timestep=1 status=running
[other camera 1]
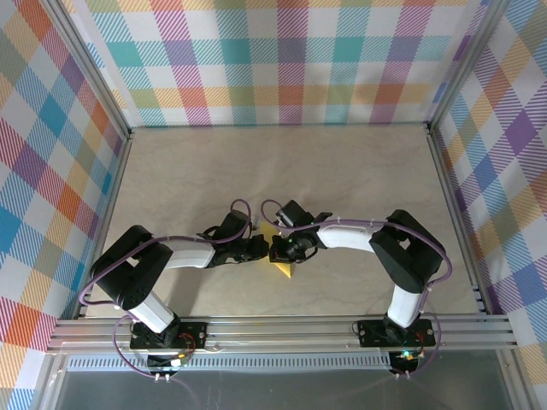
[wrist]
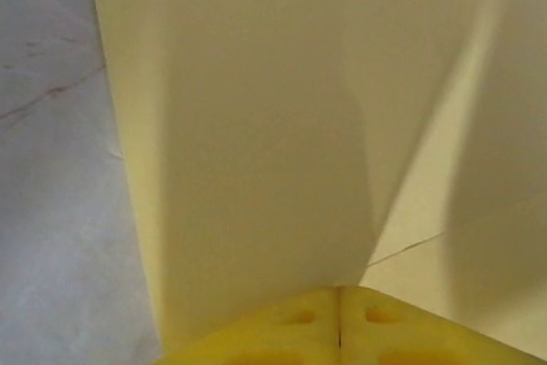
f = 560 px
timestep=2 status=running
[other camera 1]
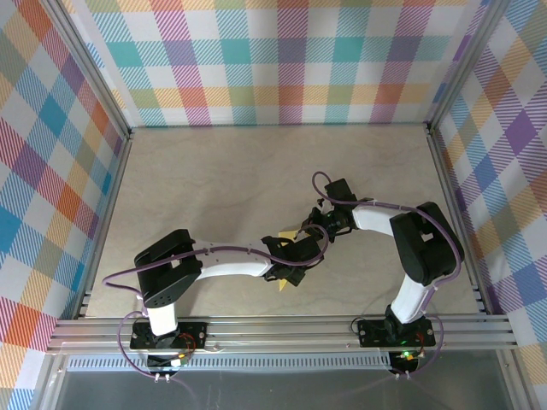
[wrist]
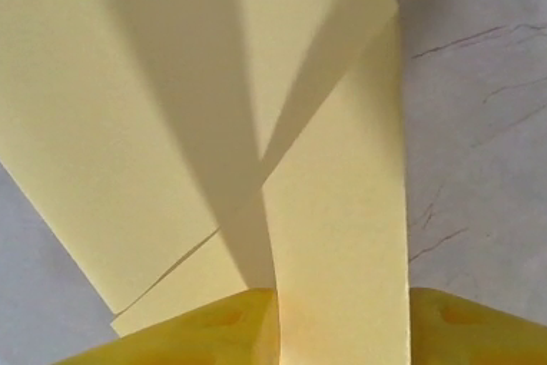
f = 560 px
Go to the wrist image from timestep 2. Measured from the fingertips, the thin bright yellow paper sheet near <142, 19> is 2.5 inches away.
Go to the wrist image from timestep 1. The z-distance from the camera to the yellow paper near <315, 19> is 3.5 inches.
